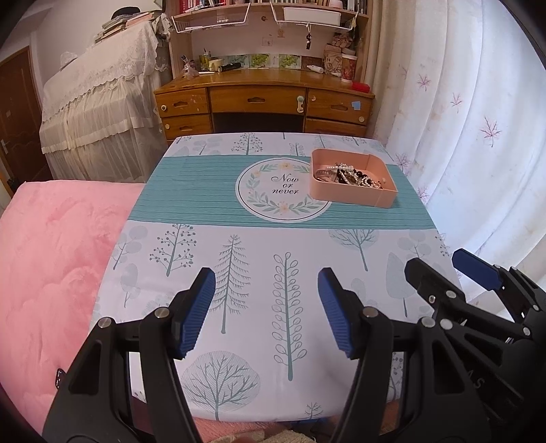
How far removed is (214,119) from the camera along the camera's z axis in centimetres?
105.8

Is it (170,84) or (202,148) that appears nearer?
(202,148)

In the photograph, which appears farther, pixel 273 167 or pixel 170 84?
pixel 170 84

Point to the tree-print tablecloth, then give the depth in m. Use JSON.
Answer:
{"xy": [259, 259], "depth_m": 0.319}

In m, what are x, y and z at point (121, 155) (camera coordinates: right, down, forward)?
(-0.984, -0.396, 1.129)

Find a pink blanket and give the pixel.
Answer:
(51,273)

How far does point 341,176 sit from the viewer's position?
0.41 metres

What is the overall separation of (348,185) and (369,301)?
0.21 meters

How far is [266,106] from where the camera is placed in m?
0.96

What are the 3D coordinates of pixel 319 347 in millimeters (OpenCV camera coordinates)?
(68, 173, 226)

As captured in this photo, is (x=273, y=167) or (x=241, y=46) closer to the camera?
(x=273, y=167)

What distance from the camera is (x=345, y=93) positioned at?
850mm

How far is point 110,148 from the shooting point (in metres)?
1.08

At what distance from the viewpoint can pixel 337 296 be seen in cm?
9.0

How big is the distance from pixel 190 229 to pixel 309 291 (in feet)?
0.74

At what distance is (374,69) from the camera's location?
0.82m

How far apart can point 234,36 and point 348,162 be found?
134.4cm

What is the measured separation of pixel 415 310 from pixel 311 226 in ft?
0.78

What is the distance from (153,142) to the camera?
1133 millimetres
